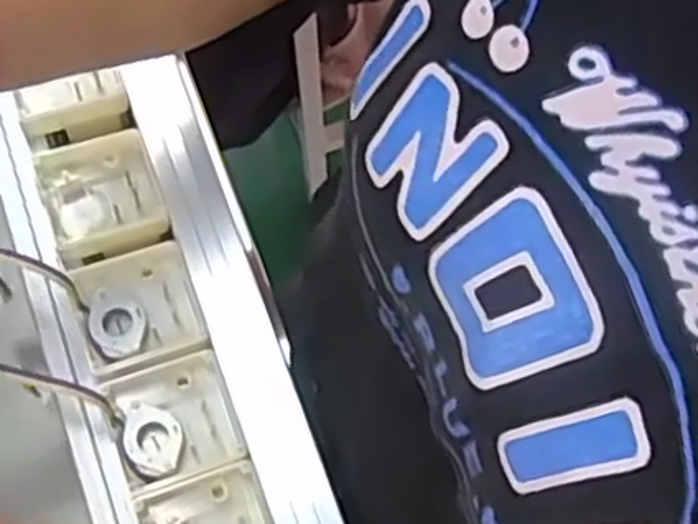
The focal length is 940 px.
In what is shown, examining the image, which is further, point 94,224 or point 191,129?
point 191,129

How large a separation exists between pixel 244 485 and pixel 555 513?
0.181m

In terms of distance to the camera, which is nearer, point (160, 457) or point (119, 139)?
point (160, 457)

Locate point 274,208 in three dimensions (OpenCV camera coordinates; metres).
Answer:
(-0.113, -0.081, 1.416)

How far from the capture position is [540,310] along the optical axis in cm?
25.6

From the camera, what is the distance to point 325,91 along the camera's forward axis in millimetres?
1213

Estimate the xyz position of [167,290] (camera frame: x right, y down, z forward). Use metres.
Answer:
(-0.083, 0.013, 0.425)

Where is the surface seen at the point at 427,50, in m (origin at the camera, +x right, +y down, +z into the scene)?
(0.023, -0.062, 0.278)

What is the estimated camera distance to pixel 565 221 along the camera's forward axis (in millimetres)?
250

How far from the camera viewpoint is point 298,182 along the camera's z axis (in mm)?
1421

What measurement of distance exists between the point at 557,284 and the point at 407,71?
0.081 m

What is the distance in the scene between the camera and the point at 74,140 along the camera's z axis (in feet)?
1.496

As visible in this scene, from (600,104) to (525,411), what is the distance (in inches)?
3.33

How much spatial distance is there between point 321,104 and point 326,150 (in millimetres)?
62

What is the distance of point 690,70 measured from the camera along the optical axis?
0.733ft

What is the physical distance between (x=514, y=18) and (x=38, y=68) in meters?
0.165

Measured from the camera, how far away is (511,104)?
0.255 m

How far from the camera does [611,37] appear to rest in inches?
9.21

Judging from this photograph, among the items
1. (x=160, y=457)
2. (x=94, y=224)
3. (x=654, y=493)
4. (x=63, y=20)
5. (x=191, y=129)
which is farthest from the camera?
(x=191, y=129)

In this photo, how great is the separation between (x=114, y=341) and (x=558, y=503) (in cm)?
23.0

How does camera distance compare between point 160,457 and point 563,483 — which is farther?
point 160,457

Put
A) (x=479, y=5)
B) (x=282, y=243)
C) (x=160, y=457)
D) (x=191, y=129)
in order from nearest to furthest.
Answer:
(x=479, y=5), (x=160, y=457), (x=191, y=129), (x=282, y=243)

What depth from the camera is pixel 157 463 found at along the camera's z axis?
15.73 inches
